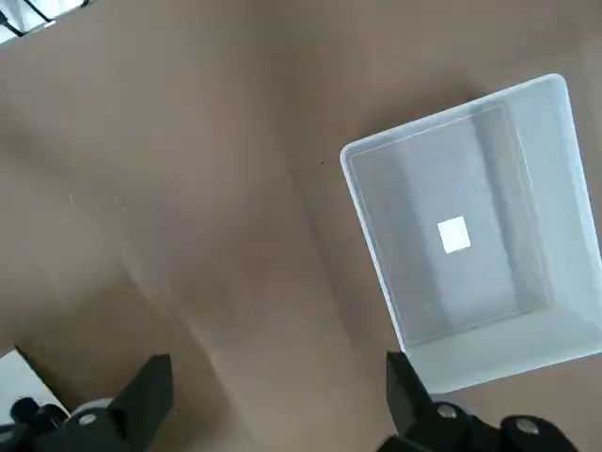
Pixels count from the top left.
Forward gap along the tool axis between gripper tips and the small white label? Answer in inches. 13.8 inches
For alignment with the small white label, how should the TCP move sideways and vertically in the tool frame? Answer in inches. 8.5 inches right and 0.4 inches up
